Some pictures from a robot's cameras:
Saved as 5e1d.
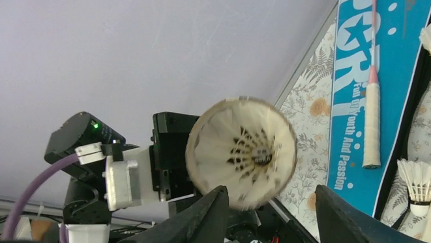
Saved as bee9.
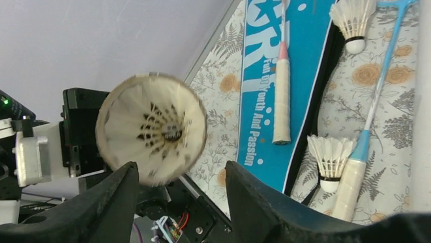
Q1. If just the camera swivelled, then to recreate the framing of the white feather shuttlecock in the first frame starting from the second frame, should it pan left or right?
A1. left

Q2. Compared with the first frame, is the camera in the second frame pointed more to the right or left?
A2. right

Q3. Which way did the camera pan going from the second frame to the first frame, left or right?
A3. left

